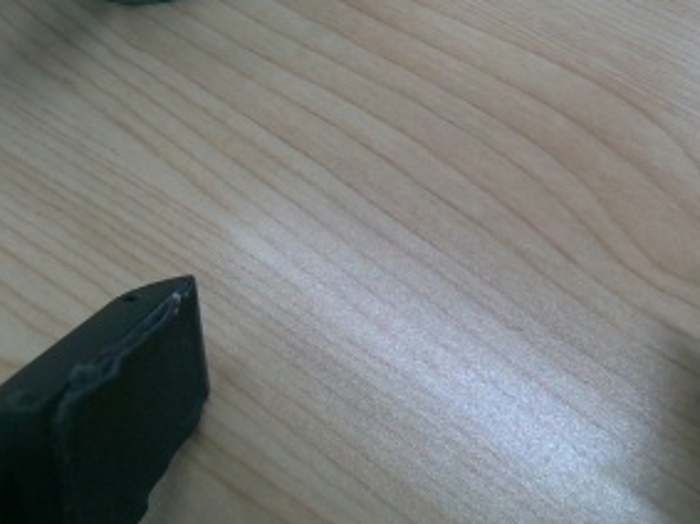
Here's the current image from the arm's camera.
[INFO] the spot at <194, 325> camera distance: 85 millimeters
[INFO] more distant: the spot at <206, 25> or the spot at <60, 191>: The spot at <206, 25>
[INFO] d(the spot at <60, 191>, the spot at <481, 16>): 111 millimeters
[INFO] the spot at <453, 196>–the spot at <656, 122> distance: 53 millimeters
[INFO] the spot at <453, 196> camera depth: 115 millimeters
